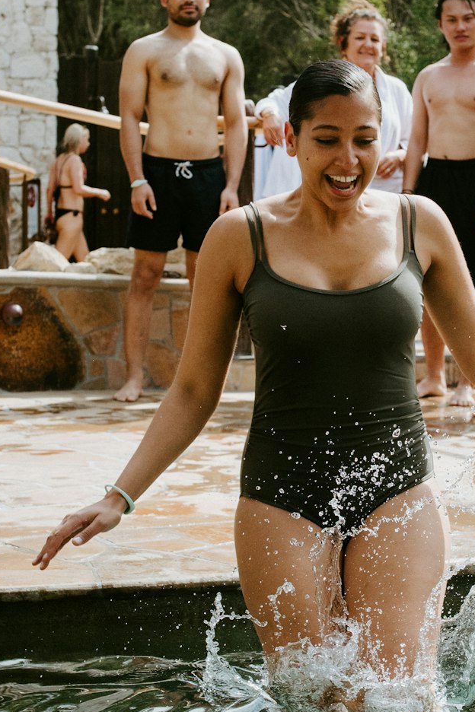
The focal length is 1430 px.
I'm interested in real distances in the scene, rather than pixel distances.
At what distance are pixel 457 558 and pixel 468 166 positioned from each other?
2.76 meters

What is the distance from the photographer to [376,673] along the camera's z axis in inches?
105

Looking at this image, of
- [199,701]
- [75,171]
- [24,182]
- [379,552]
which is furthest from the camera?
[24,182]

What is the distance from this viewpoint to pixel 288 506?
2.69 metres

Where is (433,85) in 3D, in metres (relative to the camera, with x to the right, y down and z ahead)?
(0.87, -1.20, 6.24)

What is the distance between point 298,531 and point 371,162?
2.30 ft

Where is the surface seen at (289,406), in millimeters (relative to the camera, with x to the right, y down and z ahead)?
(99, 95, 2707)

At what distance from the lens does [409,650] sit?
267 cm

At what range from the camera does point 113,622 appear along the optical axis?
12.2 feet

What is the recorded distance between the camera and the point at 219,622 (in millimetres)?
3756

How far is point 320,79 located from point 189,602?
64.2 inches

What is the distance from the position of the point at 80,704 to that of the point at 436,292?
1.30 meters

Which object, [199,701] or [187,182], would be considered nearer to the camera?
[199,701]

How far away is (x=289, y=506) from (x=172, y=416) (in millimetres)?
300

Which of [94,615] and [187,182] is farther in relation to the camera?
[187,182]

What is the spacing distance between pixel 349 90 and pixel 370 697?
3.68 ft

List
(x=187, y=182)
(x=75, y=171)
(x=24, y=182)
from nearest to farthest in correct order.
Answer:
(x=187, y=182), (x=75, y=171), (x=24, y=182)

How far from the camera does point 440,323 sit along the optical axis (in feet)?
9.55

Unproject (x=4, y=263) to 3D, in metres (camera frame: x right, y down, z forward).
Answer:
(-1.84, -0.74, 11.50)

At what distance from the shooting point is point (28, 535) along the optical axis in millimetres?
4128

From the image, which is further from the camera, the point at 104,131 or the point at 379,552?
the point at 104,131

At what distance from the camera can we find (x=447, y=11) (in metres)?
6.06

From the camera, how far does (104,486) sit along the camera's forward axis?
4.84 meters
